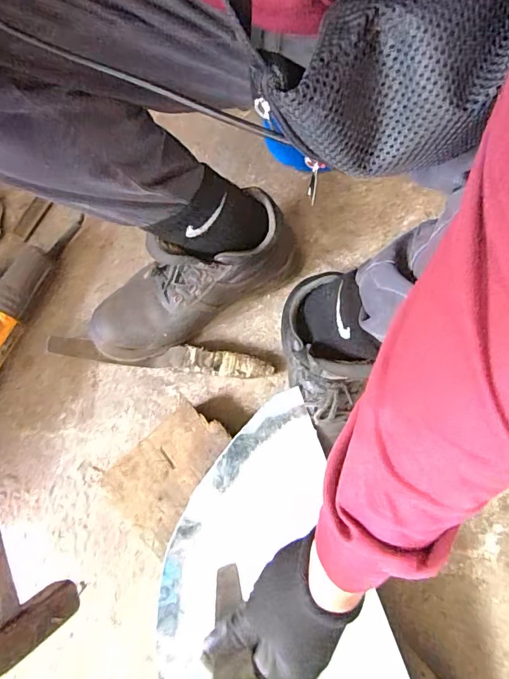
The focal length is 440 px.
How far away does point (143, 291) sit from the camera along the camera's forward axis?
582 millimetres

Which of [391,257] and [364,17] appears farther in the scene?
[391,257]

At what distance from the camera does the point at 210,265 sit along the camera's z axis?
0.508 metres

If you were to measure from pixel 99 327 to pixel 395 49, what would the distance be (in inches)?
18.37

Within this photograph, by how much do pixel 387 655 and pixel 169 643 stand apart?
23.1 centimetres

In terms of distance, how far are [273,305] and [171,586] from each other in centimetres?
37.7

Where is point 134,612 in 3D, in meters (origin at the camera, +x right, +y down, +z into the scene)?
(-0.146, 0.330, 0.544)

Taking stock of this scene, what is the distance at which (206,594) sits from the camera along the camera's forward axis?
1.617 ft

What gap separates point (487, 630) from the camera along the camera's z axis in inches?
20.77

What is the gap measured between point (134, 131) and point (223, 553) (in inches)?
17.60

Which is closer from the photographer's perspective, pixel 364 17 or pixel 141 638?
pixel 364 17

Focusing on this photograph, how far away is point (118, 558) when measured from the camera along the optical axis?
1.845ft

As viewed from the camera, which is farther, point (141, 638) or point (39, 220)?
point (39, 220)

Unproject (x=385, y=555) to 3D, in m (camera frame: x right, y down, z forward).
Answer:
(0.077, 0.126, 0.258)

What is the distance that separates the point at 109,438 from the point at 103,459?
0.027m

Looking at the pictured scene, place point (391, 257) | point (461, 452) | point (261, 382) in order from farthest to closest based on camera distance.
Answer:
point (261, 382)
point (391, 257)
point (461, 452)

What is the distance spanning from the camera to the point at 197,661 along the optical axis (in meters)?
0.480

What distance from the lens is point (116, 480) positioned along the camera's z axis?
55.5 cm

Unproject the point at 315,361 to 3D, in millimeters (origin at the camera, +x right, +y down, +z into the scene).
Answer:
(63, 23, 458)

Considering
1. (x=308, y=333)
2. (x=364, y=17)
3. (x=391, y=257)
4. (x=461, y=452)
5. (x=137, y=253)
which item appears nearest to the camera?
(x=364, y=17)

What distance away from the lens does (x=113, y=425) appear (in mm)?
609

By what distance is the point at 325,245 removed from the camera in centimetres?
66.6

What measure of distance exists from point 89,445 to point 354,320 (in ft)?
1.289
